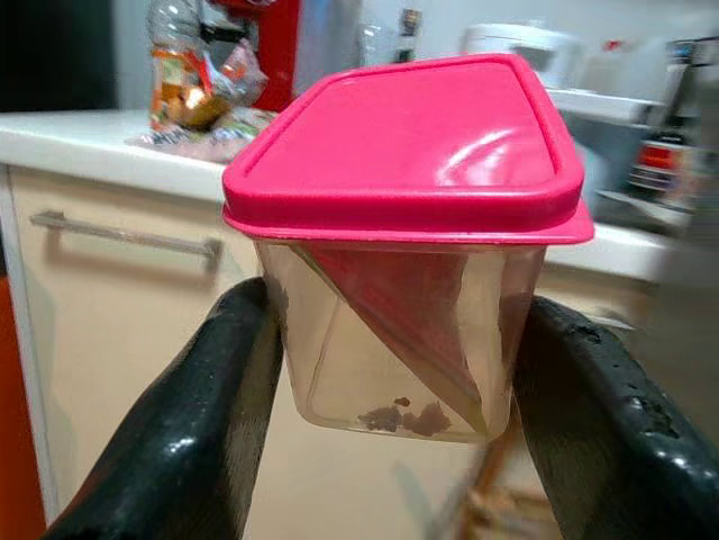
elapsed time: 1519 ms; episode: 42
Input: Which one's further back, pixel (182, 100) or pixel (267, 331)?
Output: pixel (182, 100)
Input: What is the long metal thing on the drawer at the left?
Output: It is a drawer handle.
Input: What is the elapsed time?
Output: The elapsed time is 1519 ms.
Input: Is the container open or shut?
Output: The container is shut.
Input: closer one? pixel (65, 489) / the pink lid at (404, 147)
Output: the pink lid at (404, 147)
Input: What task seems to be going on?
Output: The gripper seems to be picking up or moving a plastic container in a kitchen.
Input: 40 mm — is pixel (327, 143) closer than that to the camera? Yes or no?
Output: no
